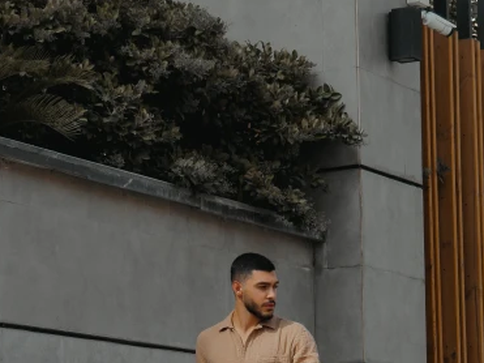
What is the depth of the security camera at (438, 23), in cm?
1170.3
